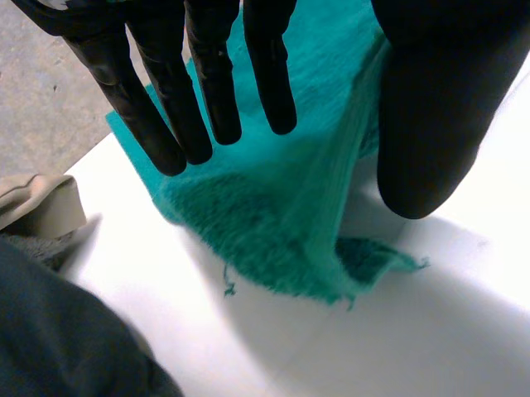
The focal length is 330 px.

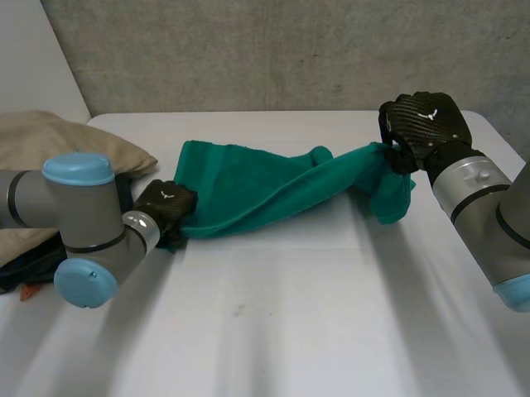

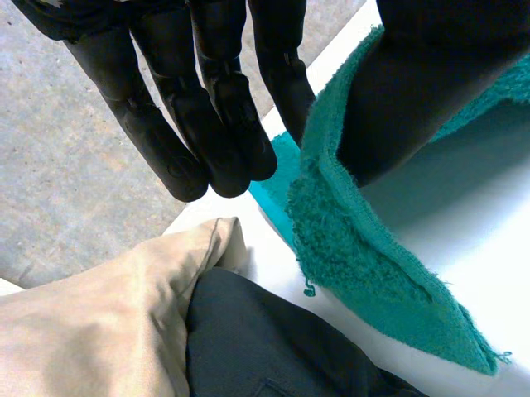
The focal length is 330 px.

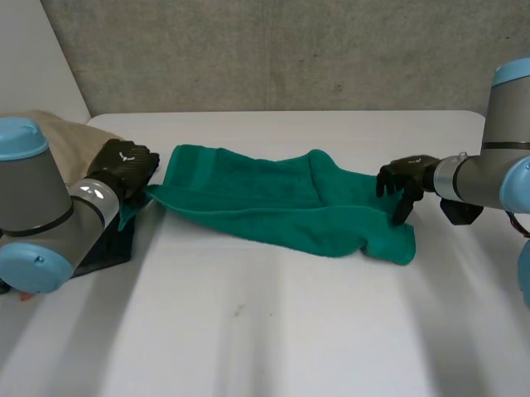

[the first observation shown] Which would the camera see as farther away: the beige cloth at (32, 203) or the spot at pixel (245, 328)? My answer is the beige cloth at (32, 203).
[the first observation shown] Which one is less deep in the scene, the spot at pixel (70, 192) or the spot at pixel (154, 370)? The spot at pixel (154, 370) is closer to the camera.
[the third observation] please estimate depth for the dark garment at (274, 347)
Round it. It's about 16 centimetres away.
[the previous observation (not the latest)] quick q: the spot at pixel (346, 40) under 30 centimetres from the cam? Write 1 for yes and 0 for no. 0
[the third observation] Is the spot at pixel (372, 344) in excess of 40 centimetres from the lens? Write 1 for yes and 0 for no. 0
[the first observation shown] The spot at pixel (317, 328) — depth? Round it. Looks like 12 centimetres.
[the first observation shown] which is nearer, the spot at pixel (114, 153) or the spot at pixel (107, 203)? the spot at pixel (107, 203)
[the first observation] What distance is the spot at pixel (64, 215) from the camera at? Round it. Somewhere near 24 centimetres.
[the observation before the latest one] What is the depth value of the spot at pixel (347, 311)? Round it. The spot at pixel (347, 311) sits about 22 centimetres away.
